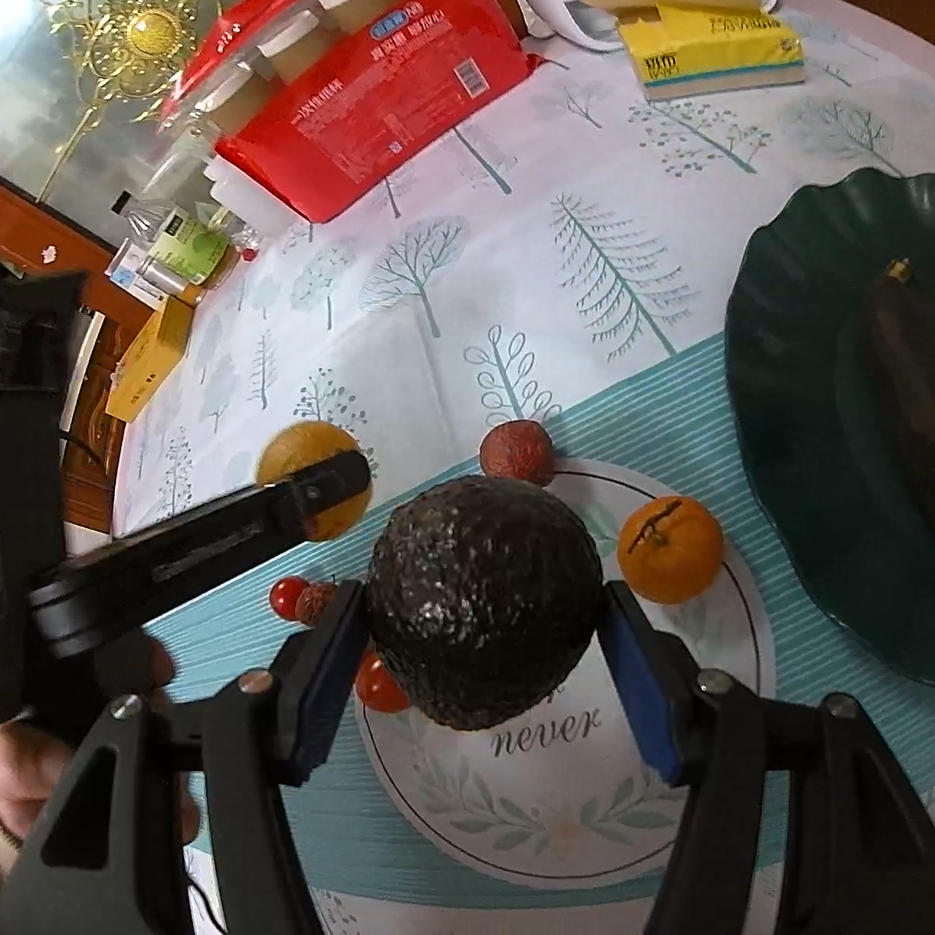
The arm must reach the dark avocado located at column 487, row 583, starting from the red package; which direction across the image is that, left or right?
Right

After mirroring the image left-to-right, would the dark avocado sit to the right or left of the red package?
Left

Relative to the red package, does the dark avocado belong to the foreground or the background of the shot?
The foreground

